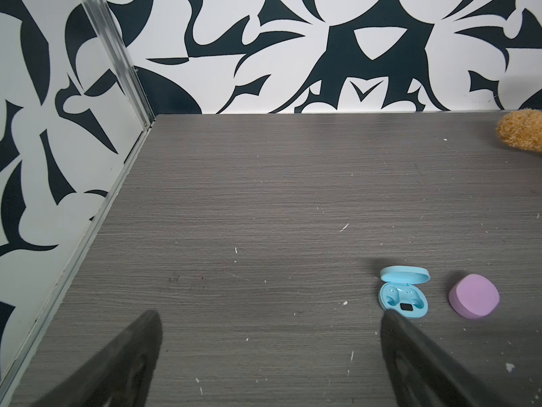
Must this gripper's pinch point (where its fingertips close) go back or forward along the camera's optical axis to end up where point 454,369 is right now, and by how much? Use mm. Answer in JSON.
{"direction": "back", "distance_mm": 31}

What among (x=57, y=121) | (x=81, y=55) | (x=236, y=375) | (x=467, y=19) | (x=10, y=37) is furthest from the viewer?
(x=467, y=19)

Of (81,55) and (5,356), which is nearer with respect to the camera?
(5,356)

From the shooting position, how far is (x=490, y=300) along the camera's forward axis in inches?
11.89

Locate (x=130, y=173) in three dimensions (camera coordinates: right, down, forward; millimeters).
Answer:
(-299, -61, 473)

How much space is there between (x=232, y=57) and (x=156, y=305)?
51.2cm

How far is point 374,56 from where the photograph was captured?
1.776 feet

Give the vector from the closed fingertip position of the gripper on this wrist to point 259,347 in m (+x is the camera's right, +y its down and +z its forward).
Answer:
(-0.012, 0.121, 0.194)

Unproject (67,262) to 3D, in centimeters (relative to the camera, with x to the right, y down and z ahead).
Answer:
(-36.7, 9.9, 40.3)

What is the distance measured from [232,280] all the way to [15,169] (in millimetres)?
349

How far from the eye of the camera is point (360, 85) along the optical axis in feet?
1.93

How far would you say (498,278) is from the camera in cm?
34.5

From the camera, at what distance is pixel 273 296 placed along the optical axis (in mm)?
326

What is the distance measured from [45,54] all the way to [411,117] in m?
0.78

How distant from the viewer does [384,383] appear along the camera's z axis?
0.27m

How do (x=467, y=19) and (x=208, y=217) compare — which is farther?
(x=467, y=19)

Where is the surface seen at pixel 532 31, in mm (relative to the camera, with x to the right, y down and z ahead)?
(598, -369, 520)

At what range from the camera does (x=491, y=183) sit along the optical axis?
45.7cm

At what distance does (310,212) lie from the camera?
414mm

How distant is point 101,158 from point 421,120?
0.77 metres

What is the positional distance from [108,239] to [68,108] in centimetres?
23.9

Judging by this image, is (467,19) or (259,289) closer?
(259,289)

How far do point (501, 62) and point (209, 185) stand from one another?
761 millimetres

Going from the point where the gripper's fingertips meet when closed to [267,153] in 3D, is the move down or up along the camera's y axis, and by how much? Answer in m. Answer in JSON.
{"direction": "up", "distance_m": 0.154}

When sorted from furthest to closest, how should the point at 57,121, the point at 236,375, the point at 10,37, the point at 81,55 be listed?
the point at 81,55 > the point at 57,121 > the point at 10,37 > the point at 236,375

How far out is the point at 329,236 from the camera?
15.16 inches

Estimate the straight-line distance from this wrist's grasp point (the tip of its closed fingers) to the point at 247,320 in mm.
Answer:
235
